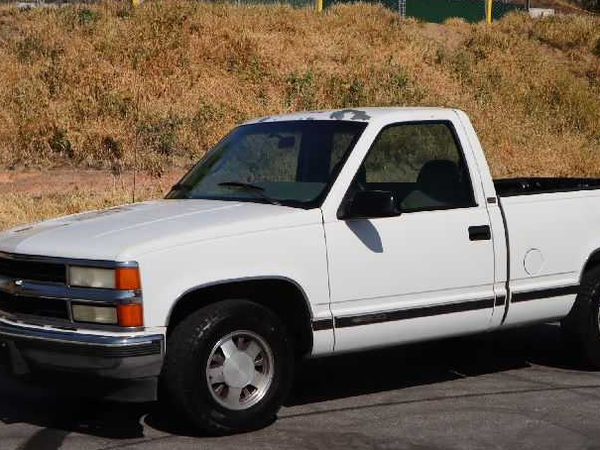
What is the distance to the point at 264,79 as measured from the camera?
23.9m

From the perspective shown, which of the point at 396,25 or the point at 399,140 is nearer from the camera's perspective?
the point at 399,140

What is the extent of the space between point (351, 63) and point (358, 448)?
65.3 ft

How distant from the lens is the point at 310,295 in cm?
657

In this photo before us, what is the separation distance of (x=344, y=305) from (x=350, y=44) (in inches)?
804

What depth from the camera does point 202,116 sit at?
21.9 metres

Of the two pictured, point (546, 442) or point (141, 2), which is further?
point (141, 2)

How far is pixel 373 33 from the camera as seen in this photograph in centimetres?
2767

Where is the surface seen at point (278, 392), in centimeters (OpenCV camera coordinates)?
(-13, 97, 651)

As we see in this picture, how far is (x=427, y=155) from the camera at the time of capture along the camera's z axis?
24.9 feet

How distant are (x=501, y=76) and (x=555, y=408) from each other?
806 inches

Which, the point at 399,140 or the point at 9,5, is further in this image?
the point at 9,5

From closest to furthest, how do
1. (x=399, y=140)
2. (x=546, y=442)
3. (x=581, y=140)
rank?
(x=546, y=442) < (x=399, y=140) < (x=581, y=140)

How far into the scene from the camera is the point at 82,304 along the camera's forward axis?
602cm

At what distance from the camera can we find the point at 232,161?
7578 mm

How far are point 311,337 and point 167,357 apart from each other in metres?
0.95

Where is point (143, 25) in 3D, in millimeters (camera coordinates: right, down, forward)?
(-3642, -4646, 26268)

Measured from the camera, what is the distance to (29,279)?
20.7 ft

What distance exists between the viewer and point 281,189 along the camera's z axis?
6985 millimetres

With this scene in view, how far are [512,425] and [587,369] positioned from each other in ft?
6.10

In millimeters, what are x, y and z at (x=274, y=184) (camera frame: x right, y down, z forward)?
(-162, -252, 7061)

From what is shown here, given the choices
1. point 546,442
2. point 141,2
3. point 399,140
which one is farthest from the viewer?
point 141,2

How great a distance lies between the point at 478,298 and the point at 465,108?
56.7ft
